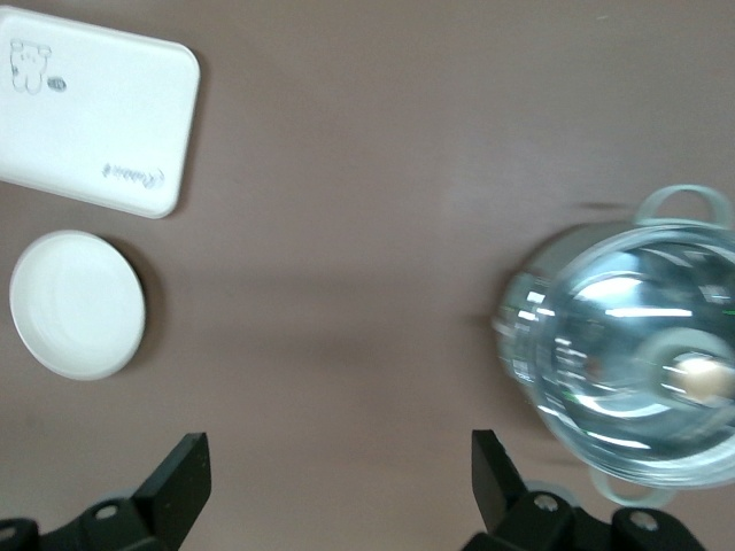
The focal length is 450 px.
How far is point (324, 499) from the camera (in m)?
0.599
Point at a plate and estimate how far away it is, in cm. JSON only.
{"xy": [77, 304], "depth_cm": 61.9}
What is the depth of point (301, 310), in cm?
57.4
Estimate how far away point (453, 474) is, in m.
0.569
